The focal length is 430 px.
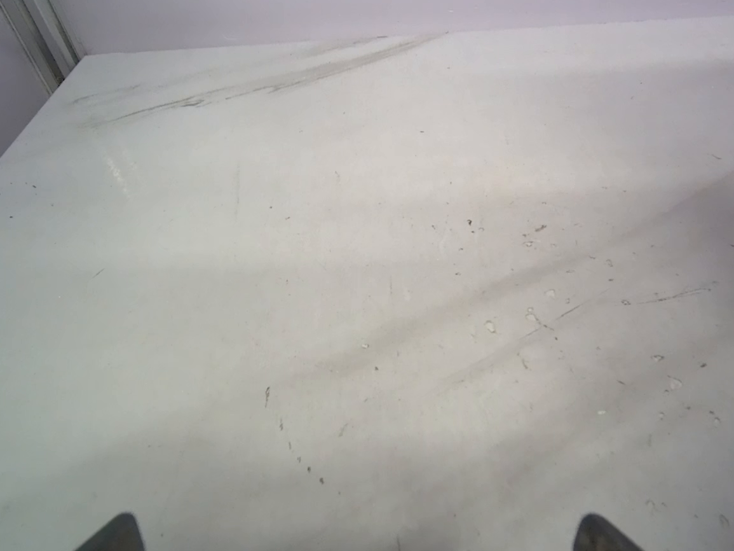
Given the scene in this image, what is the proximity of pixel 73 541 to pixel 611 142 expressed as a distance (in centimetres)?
31.7

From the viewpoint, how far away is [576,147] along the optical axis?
262mm

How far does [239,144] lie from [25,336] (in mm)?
157

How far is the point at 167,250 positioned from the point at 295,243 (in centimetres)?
6.7

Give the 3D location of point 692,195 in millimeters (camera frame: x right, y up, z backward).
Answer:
(171, 39, -231)

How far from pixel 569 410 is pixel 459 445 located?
4.4 cm

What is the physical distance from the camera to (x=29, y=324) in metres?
0.197

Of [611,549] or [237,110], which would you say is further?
[237,110]

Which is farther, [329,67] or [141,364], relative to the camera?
[329,67]

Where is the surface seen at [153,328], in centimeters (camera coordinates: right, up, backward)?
(-9.7, -2.3, -19.2)

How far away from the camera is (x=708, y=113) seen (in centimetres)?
27.9

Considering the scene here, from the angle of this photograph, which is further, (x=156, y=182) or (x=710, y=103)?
(x=710, y=103)

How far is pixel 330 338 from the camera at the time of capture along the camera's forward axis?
7.23 inches

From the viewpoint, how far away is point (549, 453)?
150mm

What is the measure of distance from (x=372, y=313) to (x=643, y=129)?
0.210 m

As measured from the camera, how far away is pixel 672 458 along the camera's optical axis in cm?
14.7

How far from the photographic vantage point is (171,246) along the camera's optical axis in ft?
0.739

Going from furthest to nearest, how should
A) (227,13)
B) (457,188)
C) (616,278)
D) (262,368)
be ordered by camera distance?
1. (227,13)
2. (457,188)
3. (616,278)
4. (262,368)

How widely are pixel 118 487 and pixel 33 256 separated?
142mm

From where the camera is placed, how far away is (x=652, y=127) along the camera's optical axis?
271 millimetres

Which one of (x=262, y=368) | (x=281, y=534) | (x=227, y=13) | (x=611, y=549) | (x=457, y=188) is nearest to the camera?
(x=611, y=549)

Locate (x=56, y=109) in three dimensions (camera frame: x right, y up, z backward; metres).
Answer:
(-0.232, 0.115, -0.323)

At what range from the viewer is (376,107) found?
30.3 cm
